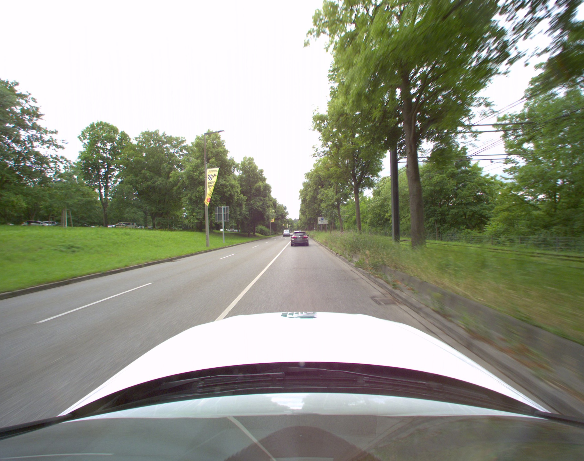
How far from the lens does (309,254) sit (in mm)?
14236

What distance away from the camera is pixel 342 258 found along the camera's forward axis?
11.1m

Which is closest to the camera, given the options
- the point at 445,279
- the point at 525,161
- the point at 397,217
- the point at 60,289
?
the point at 445,279

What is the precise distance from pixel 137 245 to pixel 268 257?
1059 centimetres

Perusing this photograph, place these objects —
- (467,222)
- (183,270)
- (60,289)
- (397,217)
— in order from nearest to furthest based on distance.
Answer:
(60,289) → (183,270) → (397,217) → (467,222)

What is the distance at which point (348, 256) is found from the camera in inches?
438

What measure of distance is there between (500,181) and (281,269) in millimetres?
36193

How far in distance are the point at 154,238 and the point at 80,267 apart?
10.9 m

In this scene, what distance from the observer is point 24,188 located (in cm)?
2707

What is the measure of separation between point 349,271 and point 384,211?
41833mm

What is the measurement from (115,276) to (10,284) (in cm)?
261

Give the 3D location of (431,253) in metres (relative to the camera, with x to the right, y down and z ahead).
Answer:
(3.70, 0.66, 5.97)

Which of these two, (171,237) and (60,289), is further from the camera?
(171,237)

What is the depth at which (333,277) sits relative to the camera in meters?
6.94

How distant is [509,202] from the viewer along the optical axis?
22079mm

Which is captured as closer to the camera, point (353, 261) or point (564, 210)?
point (353, 261)

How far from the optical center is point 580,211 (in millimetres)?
15542

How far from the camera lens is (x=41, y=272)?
298 inches

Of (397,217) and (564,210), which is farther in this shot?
(564,210)

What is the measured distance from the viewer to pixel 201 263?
10.8 metres

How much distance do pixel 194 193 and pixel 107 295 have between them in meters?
28.5

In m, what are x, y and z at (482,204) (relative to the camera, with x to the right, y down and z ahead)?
(23.57, -3.12, 27.69)

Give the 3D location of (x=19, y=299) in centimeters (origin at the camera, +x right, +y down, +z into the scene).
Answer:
(-725, 181, 573)
